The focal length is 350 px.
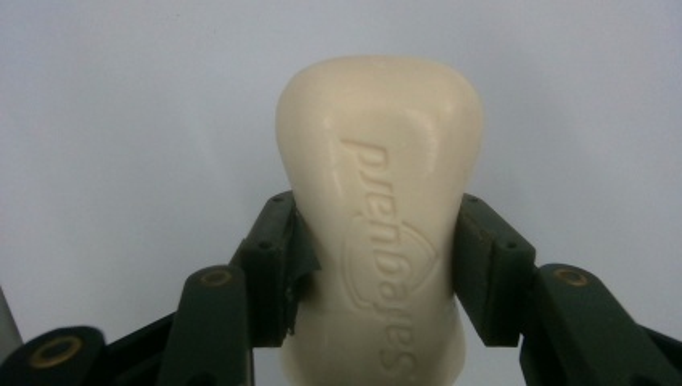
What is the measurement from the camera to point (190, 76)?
0.178 meters

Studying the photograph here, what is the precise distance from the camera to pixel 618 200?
187mm

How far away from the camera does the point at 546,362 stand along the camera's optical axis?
6.5 centimetres

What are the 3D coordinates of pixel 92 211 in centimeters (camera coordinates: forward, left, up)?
(17.0, 12.1, -0.9)

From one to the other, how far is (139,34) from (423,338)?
0.196m

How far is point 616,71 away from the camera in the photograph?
0.194m

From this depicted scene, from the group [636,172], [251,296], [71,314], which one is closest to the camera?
[251,296]

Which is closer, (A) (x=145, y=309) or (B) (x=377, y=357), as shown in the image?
(B) (x=377, y=357)

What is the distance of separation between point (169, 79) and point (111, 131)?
3.9 cm

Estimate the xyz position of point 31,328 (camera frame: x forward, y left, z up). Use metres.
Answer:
(0.163, 0.145, -0.063)

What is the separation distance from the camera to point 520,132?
187 millimetres

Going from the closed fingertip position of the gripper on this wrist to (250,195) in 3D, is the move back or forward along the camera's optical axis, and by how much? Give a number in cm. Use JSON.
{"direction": "forward", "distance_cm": 6.2}

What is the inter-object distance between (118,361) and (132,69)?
164 millimetres

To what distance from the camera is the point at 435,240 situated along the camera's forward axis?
84mm

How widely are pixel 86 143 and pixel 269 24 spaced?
111 mm

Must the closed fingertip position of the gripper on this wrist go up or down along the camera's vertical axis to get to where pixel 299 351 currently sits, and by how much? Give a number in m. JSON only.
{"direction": "down", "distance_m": 0.033}

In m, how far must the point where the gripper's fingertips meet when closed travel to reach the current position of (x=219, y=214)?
0.092

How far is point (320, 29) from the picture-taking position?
0.185 m

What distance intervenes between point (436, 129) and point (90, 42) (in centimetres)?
18.9

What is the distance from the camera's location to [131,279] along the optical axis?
0.168 meters

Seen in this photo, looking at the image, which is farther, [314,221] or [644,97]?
[644,97]

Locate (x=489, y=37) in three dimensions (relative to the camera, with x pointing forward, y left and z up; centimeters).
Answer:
(19.1, -8.3, 8.6)

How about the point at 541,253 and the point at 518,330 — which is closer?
the point at 518,330

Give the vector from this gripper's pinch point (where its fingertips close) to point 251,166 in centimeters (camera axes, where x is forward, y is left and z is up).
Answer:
(6.4, 5.3, 2.2)

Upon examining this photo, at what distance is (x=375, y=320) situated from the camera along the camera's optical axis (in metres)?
0.082

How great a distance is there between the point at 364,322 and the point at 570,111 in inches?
7.02

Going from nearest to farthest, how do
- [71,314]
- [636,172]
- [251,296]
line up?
[251,296] < [71,314] < [636,172]
